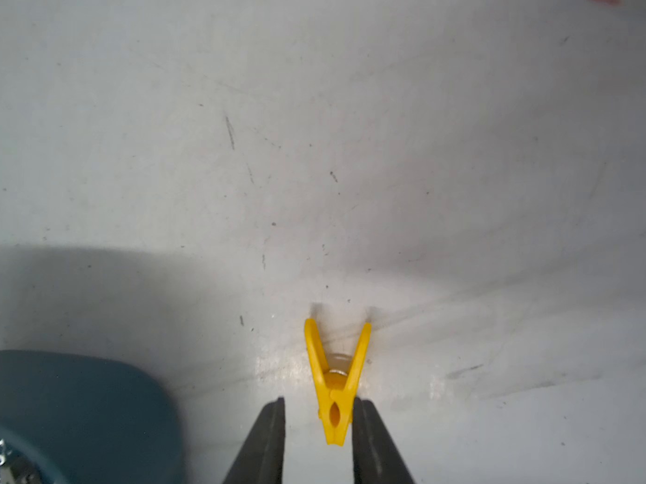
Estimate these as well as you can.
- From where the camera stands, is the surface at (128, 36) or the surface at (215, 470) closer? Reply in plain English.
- Closer: the surface at (128, 36)
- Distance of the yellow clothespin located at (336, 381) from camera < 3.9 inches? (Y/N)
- N
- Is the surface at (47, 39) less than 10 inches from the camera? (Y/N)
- Y
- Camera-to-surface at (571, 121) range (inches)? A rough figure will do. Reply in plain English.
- Depth: 5 inches.
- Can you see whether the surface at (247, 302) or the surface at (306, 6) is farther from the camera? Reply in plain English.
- It's the surface at (247, 302).
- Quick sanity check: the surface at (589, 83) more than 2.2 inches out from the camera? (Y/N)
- Y
